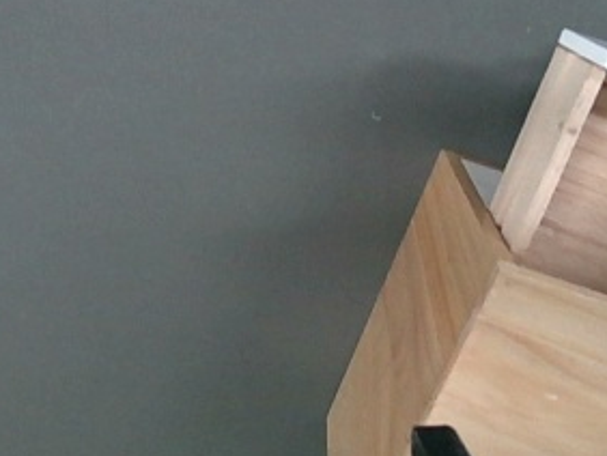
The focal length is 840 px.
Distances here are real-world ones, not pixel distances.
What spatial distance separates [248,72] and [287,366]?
25.9 centimetres

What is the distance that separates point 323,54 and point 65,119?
209 mm

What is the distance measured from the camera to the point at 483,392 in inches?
18.63

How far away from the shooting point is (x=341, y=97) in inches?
25.00

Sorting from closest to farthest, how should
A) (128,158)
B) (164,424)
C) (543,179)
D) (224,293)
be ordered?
1. (543,179)
2. (128,158)
3. (224,293)
4. (164,424)

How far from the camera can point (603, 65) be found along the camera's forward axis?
430mm

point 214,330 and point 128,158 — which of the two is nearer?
point 128,158

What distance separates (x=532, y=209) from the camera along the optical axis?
472mm

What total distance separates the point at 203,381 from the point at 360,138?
258mm

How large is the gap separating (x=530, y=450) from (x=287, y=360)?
277 millimetres

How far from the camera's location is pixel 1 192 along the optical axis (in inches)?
26.32

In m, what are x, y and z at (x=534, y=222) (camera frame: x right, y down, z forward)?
(0.126, -0.004, 0.474)

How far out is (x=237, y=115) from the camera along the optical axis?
2.103ft

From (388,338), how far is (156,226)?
20.7 cm

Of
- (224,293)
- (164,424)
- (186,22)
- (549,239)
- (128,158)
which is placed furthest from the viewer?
(164,424)

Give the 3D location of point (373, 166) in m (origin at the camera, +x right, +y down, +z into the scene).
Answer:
(0.053, -0.048, 0.657)

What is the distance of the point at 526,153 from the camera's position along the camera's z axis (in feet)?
1.65

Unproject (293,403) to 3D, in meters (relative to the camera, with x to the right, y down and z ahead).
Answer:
(-0.010, 0.152, 0.743)

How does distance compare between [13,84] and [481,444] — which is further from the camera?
[13,84]

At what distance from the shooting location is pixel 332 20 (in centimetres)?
61.2

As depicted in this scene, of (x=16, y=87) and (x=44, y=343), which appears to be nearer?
(x=16, y=87)

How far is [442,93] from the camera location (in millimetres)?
634

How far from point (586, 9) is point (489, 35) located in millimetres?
69
